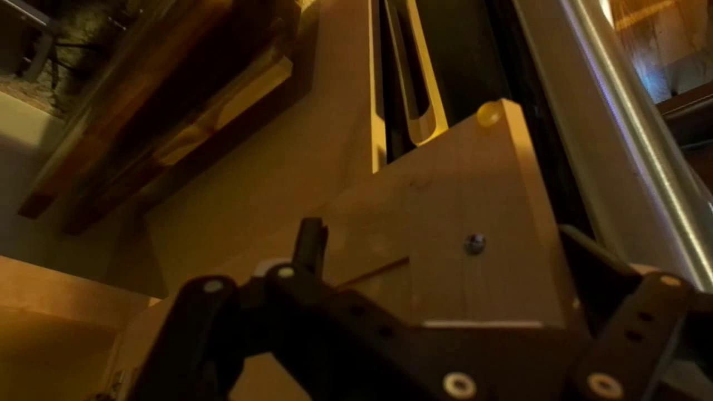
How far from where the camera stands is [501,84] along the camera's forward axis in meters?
0.305

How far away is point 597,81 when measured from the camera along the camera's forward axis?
0.263m

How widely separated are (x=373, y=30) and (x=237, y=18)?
13.7 centimetres

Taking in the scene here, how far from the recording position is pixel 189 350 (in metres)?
0.086

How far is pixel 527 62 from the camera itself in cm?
30.4

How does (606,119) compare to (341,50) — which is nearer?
(606,119)

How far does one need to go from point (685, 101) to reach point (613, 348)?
221.4 centimetres

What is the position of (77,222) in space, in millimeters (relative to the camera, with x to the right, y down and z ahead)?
(-425, 32, 617)

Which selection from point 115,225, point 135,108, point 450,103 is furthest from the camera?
point 115,225

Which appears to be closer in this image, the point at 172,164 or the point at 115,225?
the point at 172,164

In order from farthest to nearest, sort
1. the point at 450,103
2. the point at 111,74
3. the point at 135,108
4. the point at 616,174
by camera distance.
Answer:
the point at 111,74 → the point at 135,108 → the point at 450,103 → the point at 616,174

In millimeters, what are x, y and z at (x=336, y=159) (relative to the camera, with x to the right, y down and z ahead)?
(-21, -38, 372)

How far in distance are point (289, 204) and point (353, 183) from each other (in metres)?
0.086

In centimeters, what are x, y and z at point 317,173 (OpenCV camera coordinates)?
(-3.9, -2.6, 38.3)

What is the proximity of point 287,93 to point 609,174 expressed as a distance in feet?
1.205

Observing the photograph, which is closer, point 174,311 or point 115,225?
point 174,311

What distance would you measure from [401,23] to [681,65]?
94.97 inches

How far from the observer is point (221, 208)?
491mm

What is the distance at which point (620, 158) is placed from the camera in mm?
233

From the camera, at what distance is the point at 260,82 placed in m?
0.396

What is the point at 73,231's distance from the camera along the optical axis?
0.642 meters

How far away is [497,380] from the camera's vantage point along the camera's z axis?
0.080m

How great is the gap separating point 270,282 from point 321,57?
40.7 cm
